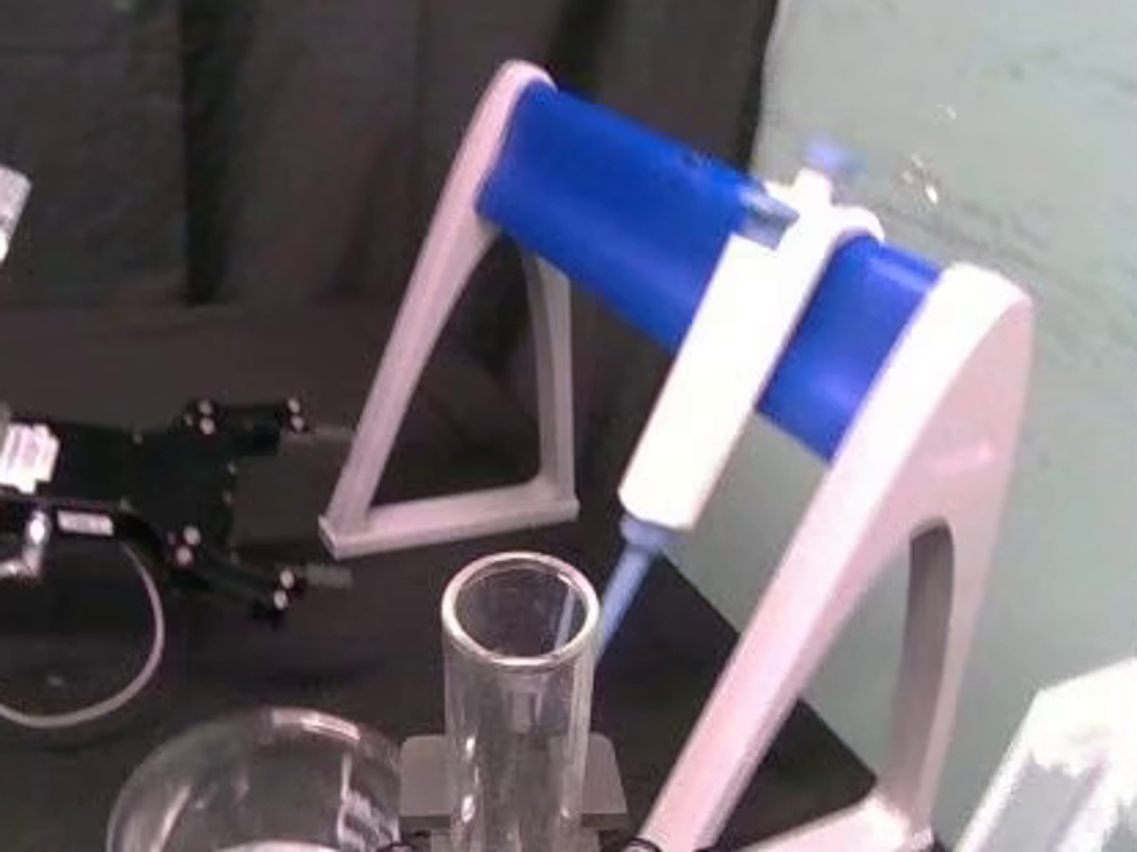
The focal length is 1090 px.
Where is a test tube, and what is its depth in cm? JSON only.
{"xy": [517, 611], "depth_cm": 13.1}
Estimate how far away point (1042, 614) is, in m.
0.76
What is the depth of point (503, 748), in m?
0.13
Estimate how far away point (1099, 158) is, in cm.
68.6
